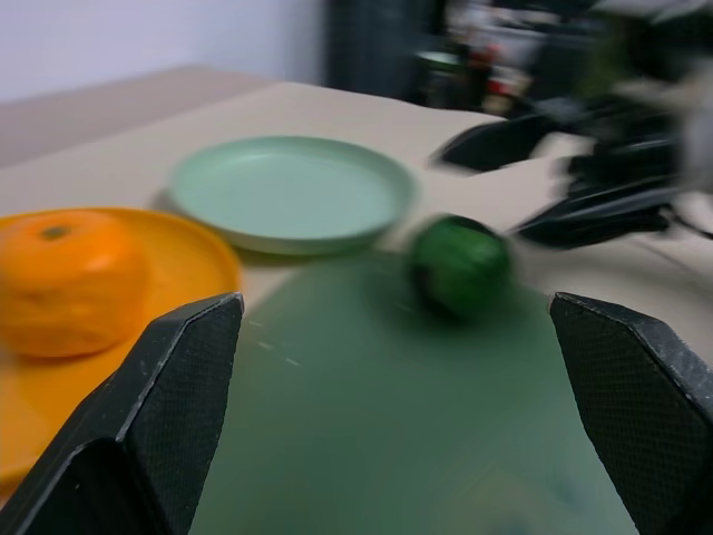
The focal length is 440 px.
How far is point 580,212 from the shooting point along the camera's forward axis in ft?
0.734

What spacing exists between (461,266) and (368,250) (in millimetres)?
100

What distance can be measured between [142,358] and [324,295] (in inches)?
7.83

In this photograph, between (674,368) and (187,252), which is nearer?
(674,368)

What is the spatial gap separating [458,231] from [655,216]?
0.322 feet

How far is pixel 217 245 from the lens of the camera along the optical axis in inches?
10.58

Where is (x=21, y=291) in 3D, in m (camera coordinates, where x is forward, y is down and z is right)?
(0.182, 0.010, -0.140)

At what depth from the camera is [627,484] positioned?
0.073 m

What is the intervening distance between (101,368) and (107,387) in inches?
6.58

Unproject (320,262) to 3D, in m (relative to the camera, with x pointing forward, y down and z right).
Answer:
(0.293, -0.004, -0.024)

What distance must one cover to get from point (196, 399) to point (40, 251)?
16.0 centimetres

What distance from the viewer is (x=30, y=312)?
18.5 centimetres

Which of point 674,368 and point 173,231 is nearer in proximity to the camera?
point 674,368

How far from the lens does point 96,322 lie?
200 millimetres

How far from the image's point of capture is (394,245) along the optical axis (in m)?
0.317

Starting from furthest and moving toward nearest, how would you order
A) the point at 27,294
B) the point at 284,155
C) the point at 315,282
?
the point at 284,155 > the point at 315,282 > the point at 27,294

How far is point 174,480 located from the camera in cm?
6.5

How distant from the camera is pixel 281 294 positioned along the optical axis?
10.33 inches

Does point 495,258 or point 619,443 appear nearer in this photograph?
point 619,443

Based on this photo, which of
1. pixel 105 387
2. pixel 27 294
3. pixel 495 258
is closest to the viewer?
pixel 105 387

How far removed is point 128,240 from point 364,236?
0.147 meters

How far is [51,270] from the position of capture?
186 millimetres

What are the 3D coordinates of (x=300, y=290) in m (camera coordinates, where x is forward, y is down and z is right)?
(0.268, 0.013, -0.034)
